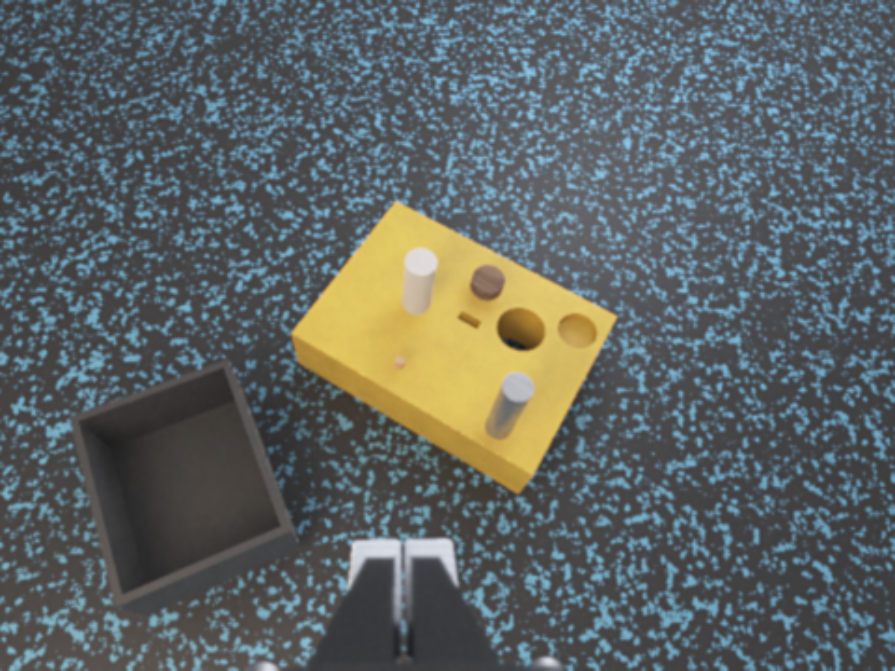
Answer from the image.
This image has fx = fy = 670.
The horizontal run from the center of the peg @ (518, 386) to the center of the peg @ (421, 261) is 4 inches.
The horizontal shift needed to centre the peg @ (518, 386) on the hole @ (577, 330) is 4 inches.
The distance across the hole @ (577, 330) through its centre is 1 inch.
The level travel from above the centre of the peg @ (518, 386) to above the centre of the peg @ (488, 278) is 4 inches.
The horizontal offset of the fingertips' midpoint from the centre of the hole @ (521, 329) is 9 inches.
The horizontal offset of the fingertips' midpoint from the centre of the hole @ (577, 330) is 9 inches.
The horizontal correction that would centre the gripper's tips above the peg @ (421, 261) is 9 inches.
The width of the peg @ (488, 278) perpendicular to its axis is 1 inch.
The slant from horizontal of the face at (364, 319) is 0°.
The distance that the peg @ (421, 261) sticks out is 2 inches.
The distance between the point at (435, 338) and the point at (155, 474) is 8 inches.
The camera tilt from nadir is 28°.
